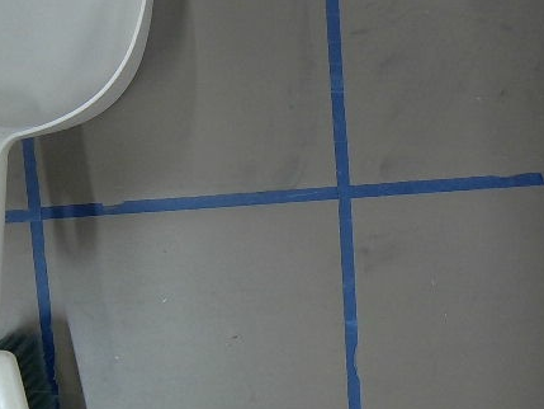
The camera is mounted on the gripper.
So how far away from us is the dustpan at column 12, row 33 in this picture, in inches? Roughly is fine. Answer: 18 in from the camera.
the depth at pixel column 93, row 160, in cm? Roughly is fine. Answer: 46 cm from the camera.
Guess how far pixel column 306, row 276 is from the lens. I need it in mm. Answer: The depth is 459 mm.
